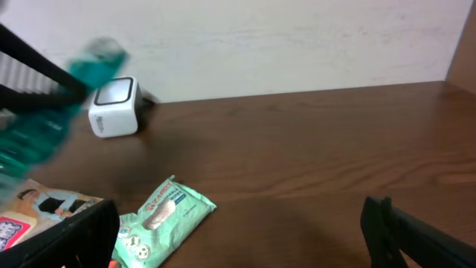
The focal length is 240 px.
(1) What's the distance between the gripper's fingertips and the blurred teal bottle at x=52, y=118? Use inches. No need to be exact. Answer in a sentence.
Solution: The blurred teal bottle at x=52, y=118 sits 7 in from the gripper's fingertips.
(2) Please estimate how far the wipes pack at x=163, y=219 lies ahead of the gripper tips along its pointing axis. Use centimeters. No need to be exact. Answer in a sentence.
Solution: Along where the gripper points, the separation between its tips and the wipes pack at x=163, y=219 is 13 cm.
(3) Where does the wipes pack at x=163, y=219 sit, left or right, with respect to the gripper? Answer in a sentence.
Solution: Measured against the claw, the wipes pack at x=163, y=219 lies left.
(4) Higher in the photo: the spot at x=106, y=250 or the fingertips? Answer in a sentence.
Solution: The fingertips are higher in the photo.
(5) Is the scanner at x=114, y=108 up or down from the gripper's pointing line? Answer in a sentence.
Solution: In the gripper's own frame, pointing straight at the scanner at x=114, y=108 requires the gripper to move down.
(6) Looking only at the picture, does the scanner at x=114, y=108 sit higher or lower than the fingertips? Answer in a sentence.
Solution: In the picture, the scanner at x=114, y=108 appears higher than the fingertips.
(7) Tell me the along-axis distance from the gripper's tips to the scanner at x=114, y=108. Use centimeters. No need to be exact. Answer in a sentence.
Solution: Along the tool axis, the scanner at x=114, y=108 sits beyond the tool tip by 36 cm.
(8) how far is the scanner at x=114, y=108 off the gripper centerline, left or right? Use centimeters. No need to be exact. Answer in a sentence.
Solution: In the left-right direction, the scanner at x=114, y=108 is displaced from the claw by 23 cm to the left.
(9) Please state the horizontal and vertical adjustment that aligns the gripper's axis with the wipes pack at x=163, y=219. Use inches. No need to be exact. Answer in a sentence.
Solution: Aligning the claw with the wipes pack at x=163, y=219 in the tool frame takes 3 in to the left and 5 in down.
